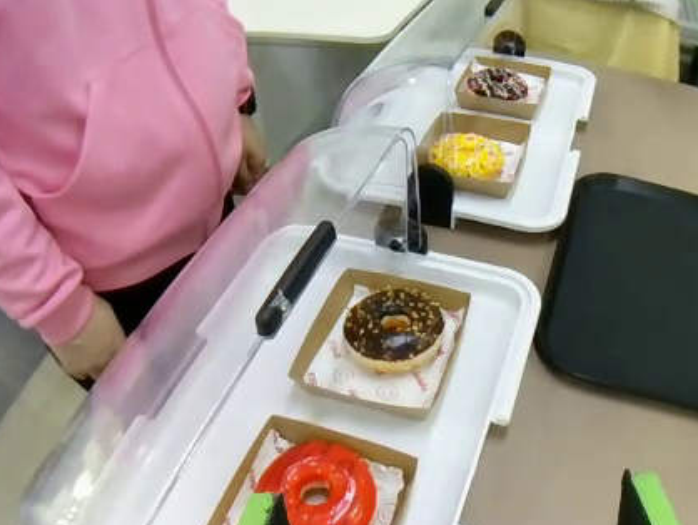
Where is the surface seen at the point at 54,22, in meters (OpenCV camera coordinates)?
(-0.265, -0.216, 0.469)

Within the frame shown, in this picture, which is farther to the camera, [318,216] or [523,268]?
[523,268]

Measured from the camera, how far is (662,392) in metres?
0.50

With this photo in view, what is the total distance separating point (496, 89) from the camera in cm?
87.2

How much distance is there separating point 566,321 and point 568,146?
1.019 feet

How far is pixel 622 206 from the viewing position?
0.70 meters

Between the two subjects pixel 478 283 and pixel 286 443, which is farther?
pixel 478 283

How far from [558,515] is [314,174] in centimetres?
33.0

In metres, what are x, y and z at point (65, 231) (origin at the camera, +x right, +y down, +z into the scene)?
(-0.296, -0.036, 0.588)

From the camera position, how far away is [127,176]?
1.916 ft

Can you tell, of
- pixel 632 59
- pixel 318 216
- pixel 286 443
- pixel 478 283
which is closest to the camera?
pixel 318 216

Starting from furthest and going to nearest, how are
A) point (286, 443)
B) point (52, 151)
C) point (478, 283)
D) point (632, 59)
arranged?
point (632, 59), point (478, 283), point (52, 151), point (286, 443)

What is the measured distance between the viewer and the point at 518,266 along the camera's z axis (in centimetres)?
63.7

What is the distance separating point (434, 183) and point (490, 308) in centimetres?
16.0

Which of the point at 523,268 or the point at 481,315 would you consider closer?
the point at 481,315

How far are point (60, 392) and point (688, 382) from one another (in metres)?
1.65

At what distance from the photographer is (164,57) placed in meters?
0.59

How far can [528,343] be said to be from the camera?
533 mm

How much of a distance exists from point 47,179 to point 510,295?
0.48m

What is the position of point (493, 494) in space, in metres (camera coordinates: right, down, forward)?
(0.114, 0.185, 0.450)

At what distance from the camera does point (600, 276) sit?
61.8 centimetres

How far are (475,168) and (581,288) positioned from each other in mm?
205

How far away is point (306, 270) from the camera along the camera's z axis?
0.37m
